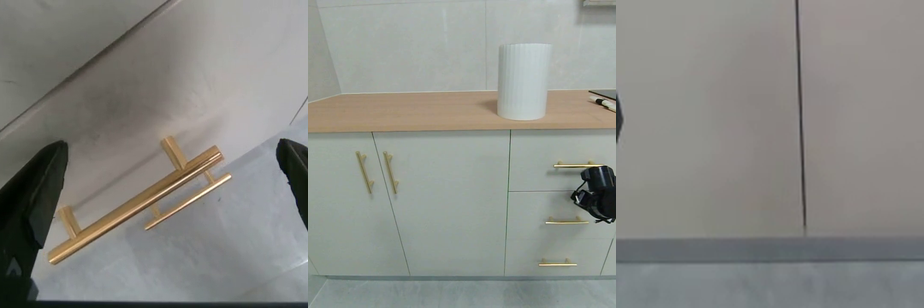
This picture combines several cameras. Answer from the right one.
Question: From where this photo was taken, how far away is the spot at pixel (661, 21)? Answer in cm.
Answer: 64.4

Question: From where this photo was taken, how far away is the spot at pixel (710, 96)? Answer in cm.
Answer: 70.9

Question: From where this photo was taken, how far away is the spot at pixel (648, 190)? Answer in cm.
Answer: 81.7

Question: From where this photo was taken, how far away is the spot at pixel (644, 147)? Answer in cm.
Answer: 76.5

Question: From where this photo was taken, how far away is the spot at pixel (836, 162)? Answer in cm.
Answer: 77.5

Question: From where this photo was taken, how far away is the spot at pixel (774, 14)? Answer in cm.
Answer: 63.4

